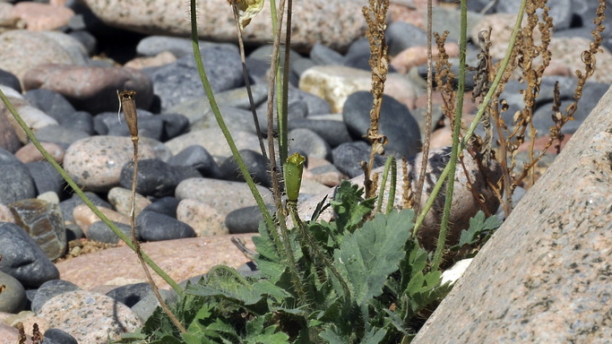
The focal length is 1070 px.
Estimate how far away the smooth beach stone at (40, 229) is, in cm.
442.2
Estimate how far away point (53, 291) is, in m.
3.781
